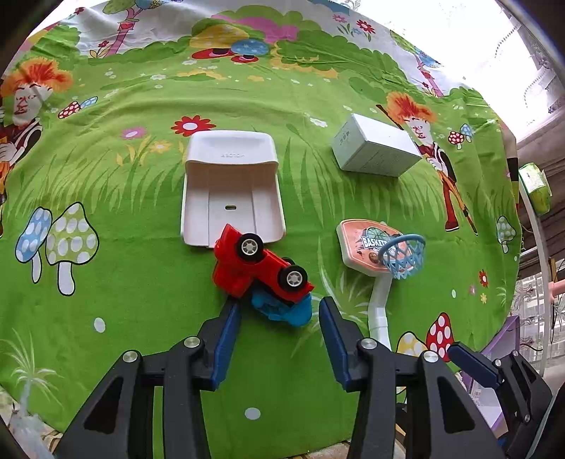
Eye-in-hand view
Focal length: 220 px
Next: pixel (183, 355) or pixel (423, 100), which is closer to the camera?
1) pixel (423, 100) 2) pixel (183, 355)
2) pixel (183, 355)

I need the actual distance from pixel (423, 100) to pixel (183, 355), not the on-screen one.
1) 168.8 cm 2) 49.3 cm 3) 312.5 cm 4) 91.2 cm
2) 49.3 cm

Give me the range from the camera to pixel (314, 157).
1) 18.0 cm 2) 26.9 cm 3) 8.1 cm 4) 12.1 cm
1) 18.0 cm

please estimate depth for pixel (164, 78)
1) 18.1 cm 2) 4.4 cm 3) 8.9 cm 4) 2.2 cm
1) 18.1 cm

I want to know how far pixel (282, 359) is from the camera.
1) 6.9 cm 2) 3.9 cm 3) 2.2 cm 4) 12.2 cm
4) 12.2 cm

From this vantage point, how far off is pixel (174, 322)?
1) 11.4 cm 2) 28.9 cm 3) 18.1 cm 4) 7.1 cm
1) 11.4 cm

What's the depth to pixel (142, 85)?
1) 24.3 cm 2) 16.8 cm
2) 16.8 cm

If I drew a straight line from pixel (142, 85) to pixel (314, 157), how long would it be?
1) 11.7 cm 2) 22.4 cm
2) 22.4 cm

